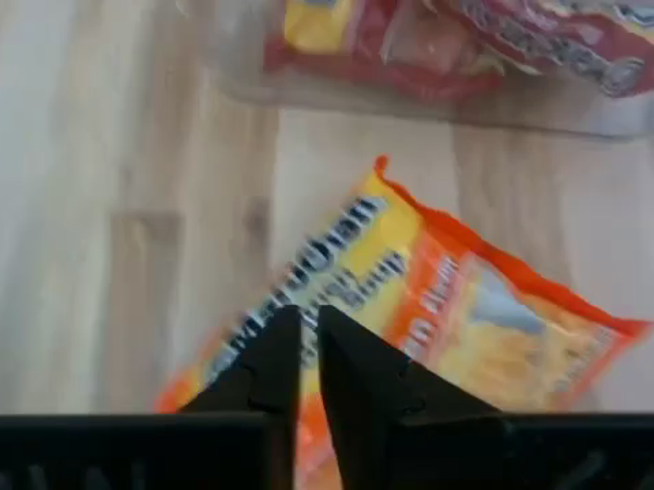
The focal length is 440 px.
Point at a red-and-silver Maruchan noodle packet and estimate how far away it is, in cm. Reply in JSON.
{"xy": [367, 41], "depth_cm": 21.6}
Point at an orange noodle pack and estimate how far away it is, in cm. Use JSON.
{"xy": [503, 332], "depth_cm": 20.1}
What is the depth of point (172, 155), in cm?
24.8
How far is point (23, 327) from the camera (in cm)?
21.8
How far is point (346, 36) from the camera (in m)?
0.216
